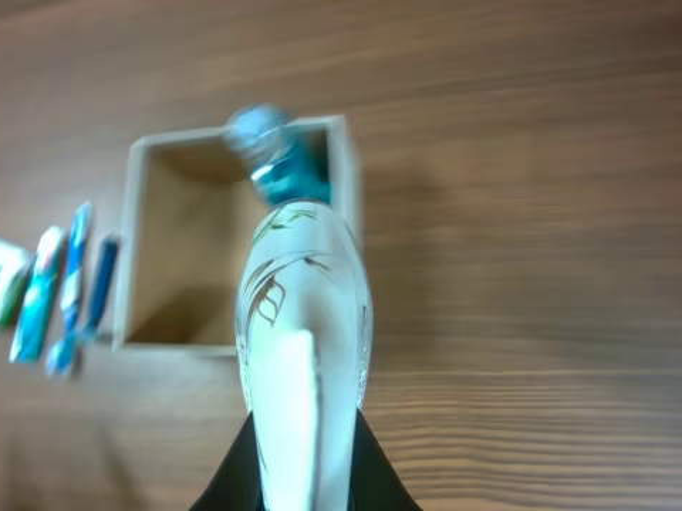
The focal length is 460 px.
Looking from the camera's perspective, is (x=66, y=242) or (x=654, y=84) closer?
(x=654, y=84)

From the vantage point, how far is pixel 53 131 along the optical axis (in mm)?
551

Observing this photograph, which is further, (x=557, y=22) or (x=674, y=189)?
(x=557, y=22)

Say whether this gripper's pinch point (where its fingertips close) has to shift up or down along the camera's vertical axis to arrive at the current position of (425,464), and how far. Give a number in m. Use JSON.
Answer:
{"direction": "down", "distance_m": 0.143}

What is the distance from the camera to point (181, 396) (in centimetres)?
44.6

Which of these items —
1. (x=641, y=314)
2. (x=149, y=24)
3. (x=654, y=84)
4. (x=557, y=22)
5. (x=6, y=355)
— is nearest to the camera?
(x=641, y=314)

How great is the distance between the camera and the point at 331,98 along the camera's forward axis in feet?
1.597

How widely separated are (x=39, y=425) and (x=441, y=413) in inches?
16.27

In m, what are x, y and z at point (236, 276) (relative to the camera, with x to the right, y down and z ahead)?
(-0.106, 0.021, 0.461)

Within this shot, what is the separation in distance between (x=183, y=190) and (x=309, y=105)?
16.0cm

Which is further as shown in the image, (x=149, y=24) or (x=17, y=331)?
(x=149, y=24)

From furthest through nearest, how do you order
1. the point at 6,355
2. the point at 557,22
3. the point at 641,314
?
the point at 6,355 > the point at 557,22 > the point at 641,314

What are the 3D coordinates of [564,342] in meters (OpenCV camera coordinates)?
(0.187, 0.073, 0.395)

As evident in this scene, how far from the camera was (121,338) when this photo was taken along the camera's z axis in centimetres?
36.4

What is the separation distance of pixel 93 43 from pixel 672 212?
0.663m

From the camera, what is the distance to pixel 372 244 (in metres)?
0.444

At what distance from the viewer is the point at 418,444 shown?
0.399 m

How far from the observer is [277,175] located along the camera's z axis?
1.066 feet

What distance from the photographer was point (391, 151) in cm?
46.1

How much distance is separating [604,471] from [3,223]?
67.2 centimetres

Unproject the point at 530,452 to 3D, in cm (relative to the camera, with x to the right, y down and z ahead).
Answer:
(15.4, 16.0, 38.2)

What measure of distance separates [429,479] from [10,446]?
433mm

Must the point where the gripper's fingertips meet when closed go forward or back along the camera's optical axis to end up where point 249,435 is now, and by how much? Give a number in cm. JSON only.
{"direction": "back", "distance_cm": 2.1}

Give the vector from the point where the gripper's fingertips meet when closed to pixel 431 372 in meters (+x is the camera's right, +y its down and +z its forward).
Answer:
(0.084, 0.068, 0.314)

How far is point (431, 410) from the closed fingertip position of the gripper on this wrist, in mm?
334

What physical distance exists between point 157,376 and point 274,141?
28.9 centimetres

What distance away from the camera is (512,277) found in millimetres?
414
